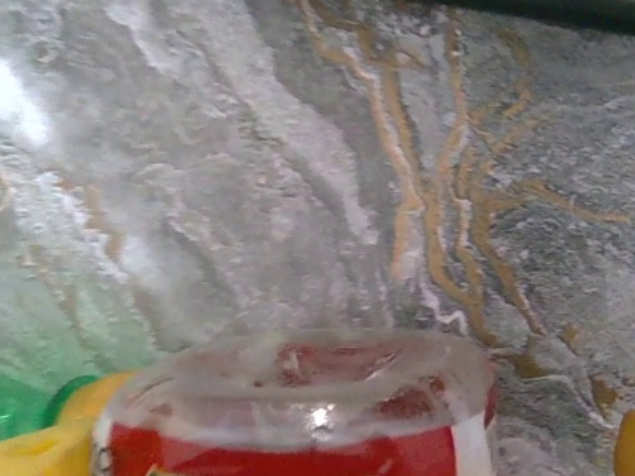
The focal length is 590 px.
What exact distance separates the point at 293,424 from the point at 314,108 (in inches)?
3.03

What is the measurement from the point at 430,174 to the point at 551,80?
31 mm

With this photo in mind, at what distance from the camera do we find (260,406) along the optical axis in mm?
73

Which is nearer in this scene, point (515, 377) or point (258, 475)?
point (258, 475)

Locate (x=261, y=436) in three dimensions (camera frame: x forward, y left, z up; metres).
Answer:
(0.070, 0.006, -0.023)

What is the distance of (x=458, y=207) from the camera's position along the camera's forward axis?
0.119 metres

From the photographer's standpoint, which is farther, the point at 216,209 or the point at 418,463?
the point at 216,209

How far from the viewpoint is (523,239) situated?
0.115 m

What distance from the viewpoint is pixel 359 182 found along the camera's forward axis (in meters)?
0.125

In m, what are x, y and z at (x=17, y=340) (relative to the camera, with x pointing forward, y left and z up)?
(0.154, 0.075, -0.026)

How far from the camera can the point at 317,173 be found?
0.128m

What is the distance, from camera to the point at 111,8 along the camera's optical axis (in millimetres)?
144

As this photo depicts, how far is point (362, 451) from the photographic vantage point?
0.067m

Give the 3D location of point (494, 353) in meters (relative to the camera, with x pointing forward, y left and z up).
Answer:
(0.117, -0.036, -0.023)

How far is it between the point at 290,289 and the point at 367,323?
0.73 inches

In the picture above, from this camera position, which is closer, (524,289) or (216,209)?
(524,289)

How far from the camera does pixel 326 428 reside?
6.9 cm

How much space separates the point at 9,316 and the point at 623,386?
14.4 centimetres

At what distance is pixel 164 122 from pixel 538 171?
85 mm

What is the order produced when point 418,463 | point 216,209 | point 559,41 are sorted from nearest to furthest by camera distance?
point 418,463 < point 559,41 < point 216,209

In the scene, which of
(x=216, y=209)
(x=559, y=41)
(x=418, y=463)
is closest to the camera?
(x=418, y=463)

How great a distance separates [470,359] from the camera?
0.361 ft

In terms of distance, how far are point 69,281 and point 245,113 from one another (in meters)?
0.061
